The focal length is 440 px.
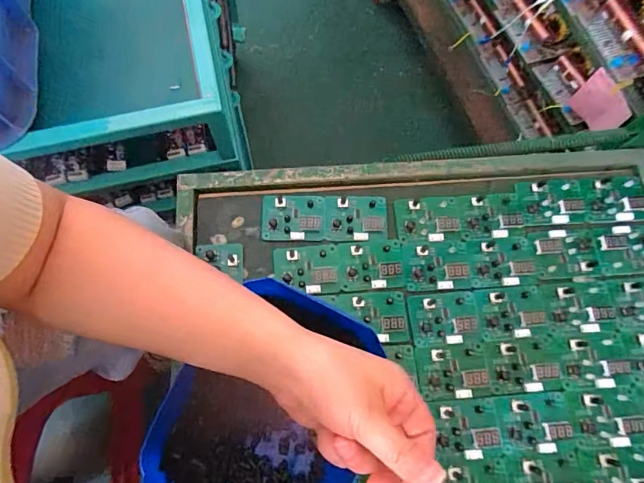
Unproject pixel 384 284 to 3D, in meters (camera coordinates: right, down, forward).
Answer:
(0.066, 0.045, 0.483)

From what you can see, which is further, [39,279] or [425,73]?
[425,73]

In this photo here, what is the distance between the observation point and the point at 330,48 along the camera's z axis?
128.0cm

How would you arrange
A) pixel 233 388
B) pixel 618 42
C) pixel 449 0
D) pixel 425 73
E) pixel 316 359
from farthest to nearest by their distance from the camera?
pixel 425 73
pixel 449 0
pixel 618 42
pixel 233 388
pixel 316 359

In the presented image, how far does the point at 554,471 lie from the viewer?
0.444m

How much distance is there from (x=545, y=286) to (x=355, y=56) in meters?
0.967

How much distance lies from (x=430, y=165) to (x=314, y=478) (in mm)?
344

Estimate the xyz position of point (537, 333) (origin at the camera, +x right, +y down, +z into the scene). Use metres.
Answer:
(0.220, 0.093, 0.477)

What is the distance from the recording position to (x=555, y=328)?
47.9 centimetres

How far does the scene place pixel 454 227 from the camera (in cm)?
49.9

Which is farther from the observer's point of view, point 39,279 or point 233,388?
point 233,388

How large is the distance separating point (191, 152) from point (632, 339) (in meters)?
0.542

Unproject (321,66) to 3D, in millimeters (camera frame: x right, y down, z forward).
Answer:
(-3, -517, 1284)

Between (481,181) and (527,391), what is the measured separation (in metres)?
0.228

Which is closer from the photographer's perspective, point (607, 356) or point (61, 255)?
point (61, 255)

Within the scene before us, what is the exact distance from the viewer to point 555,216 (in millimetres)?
510

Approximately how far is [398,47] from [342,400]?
3.650 ft

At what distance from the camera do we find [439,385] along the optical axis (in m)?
0.459

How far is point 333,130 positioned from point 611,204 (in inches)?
37.28

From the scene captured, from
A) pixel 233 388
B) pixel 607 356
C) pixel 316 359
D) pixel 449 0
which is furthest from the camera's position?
pixel 449 0

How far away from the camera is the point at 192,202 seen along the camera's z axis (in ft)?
1.636

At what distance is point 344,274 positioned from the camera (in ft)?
1.579

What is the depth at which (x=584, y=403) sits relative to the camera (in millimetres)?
461
